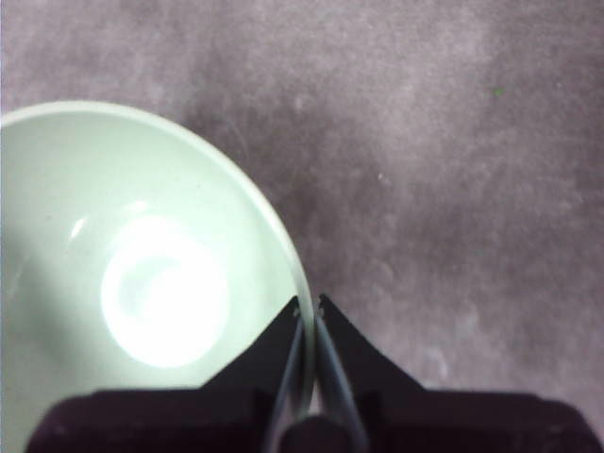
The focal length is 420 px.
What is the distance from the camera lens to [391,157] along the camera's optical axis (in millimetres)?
177

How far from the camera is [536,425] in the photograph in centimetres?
5.4

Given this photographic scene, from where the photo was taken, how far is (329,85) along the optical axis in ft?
0.618

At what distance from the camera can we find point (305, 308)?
0.114 metres

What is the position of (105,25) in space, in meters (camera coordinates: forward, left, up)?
(0.229, 0.109, 0.107)

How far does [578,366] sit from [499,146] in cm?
8.4

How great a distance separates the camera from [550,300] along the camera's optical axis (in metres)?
0.154

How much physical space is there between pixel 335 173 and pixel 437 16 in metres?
0.078

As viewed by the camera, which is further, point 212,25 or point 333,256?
point 212,25

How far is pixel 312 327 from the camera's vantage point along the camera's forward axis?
114 mm

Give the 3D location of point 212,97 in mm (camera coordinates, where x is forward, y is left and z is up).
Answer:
(204, 46, 61)

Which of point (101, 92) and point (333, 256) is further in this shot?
point (101, 92)

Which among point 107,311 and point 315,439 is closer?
point 315,439

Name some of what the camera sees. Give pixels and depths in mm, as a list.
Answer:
- pale green ribbed bowl [142, 283]: 167 mm

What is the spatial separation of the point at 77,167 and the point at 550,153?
169 millimetres

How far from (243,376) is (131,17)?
213 millimetres

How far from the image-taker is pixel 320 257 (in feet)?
0.588

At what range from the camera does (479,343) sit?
0.519 ft
